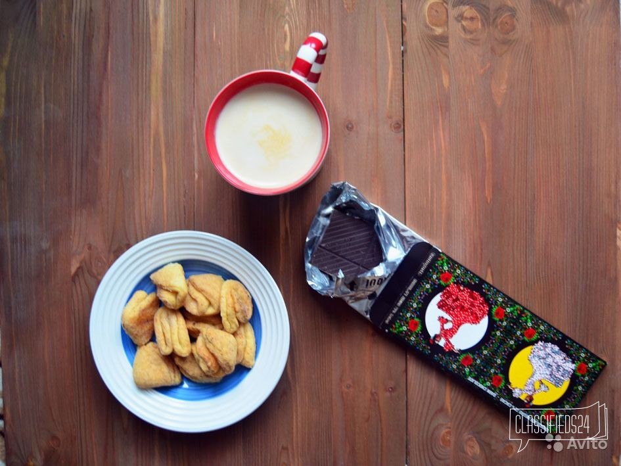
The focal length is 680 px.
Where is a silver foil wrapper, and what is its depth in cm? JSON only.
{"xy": [386, 236], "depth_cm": 57.1}
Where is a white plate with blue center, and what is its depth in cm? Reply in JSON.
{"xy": [190, 394], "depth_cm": 55.7}
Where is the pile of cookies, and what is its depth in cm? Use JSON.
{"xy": [189, 328], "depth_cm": 55.0}
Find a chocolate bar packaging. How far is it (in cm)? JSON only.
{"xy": [443, 308], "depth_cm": 57.7}
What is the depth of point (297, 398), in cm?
57.8
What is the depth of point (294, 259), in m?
0.576
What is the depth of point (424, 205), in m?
0.583
